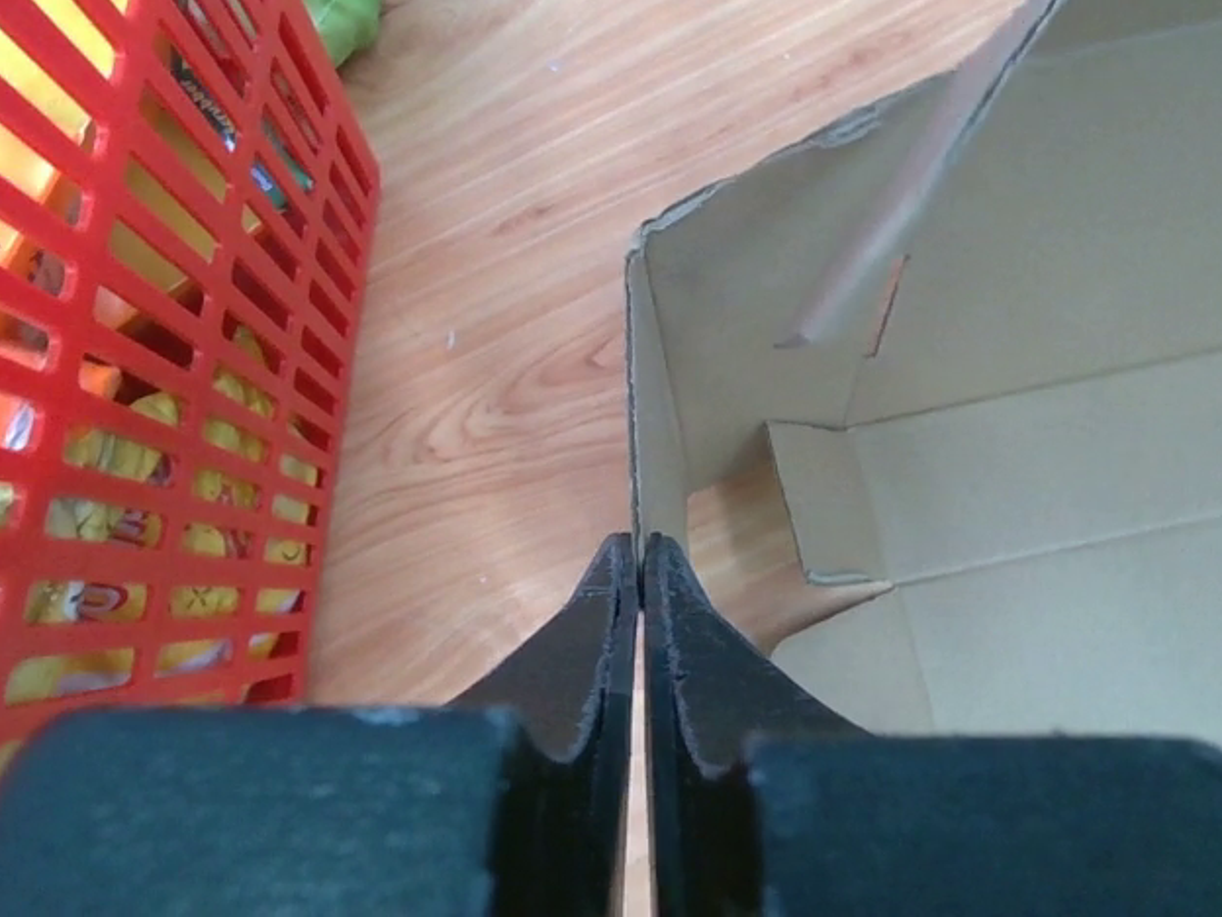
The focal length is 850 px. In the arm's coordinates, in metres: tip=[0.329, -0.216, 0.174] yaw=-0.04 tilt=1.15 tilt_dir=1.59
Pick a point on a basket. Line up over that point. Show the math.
Basket: pixel (75, 402)
Going straight down, the gripper lands at: (692, 618)
Offset right in the picture ~ -0.113 m
Offset up in the picture ~ 0.030 m
Picture right, in the arm's axes = (cos(yaw), sin(yaw)) = (cos(-0.04), sin(-0.04)) = (0.999, -0.040)
Picture up, in the arm's axes = (-sin(yaw), cos(yaw)) = (0.040, 0.999)
Move = offset right * picture right + offset up * picture up = -0.113 * (0.999, -0.040) + 0.030 * (0.040, 0.999) = (-0.112, 0.034) m
Target = tip + move = (0.329, -0.216) + (-0.112, 0.034) = (0.217, -0.182) m
Distance to move = sqrt((-0.112)**2 + 0.034**2) = 0.117 m
Lined up to begin with (within 0.02 m)? 0.117 >= 0.02, so no
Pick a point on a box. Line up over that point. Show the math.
Box: pixel (1107, 435)
Going straight down, the gripper lands at: (692, 618)
Offset right in the picture ~ 0.149 m
Offset up in the picture ~ 0.064 m
Picture right, in the arm's axes = (cos(yaw), sin(yaw)) = (cos(-0.04), sin(-0.04)) = (0.999, -0.040)
Picture up, in the arm's axes = (-sin(yaw), cos(yaw)) = (0.040, 0.999)
Move = offset right * picture right + offset up * picture up = 0.149 * (0.999, -0.040) + 0.064 * (0.040, 0.999) = (0.151, 0.058) m
Target = tip + move = (0.329, -0.216) + (0.151, 0.058) = (0.480, -0.158) m
Distance to move = sqrt(0.151**2 + 0.058**2) = 0.162 m
Lined up to begin with (within 0.02 m)? 0.162 >= 0.02, so no
